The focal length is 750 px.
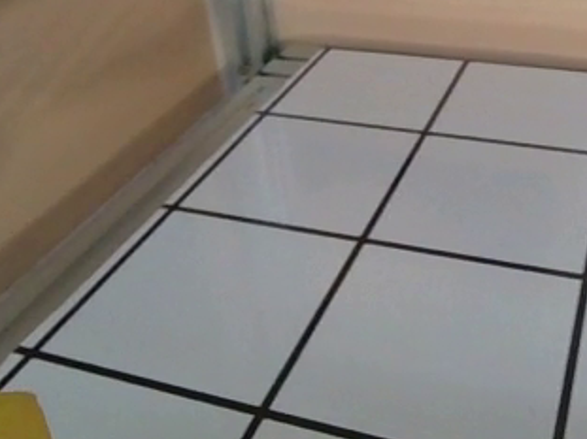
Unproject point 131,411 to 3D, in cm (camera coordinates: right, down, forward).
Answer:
(-5.6, 6.7, 27.8)

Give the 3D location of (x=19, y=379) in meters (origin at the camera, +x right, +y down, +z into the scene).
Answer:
(-0.100, 0.059, 0.298)

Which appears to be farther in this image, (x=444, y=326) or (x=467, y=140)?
(x=467, y=140)

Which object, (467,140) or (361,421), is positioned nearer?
(361,421)

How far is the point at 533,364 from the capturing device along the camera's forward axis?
267mm

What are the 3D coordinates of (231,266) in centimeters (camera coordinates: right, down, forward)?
(-2.6, 2.0, 33.7)

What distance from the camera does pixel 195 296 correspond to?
32.4 cm

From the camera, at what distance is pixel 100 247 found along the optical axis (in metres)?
0.365

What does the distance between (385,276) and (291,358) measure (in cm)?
5.7

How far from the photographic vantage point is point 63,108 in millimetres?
433

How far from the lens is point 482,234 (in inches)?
13.05

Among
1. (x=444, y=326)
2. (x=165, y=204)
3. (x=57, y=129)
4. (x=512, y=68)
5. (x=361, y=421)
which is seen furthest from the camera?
(x=512, y=68)

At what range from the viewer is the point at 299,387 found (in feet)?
0.904

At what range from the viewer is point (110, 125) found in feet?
1.538

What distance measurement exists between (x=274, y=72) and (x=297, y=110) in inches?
3.13

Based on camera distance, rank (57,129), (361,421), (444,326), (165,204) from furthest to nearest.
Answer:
(57,129) > (165,204) > (444,326) > (361,421)

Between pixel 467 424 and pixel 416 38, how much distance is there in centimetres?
33.8

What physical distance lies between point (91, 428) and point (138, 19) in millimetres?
285

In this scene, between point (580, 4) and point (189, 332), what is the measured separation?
0.328 metres

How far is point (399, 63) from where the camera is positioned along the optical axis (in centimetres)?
48.8

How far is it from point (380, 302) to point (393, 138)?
13.1 centimetres

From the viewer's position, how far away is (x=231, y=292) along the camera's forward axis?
1.059 feet

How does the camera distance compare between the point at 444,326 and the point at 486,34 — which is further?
the point at 486,34
